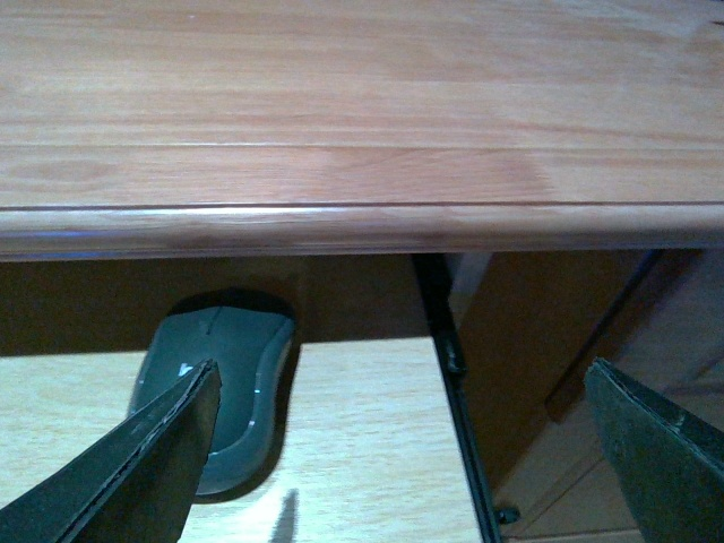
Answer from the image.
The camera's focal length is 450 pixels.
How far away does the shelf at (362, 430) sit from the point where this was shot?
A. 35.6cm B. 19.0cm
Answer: B
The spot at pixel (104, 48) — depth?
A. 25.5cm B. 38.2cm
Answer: A
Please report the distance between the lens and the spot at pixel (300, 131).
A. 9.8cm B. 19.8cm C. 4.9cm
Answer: B
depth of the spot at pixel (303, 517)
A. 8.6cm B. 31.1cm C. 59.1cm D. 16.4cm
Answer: D
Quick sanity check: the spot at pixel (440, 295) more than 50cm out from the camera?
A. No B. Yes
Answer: A
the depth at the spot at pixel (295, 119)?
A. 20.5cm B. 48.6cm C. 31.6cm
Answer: A
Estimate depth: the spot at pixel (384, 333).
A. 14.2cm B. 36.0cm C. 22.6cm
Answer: C
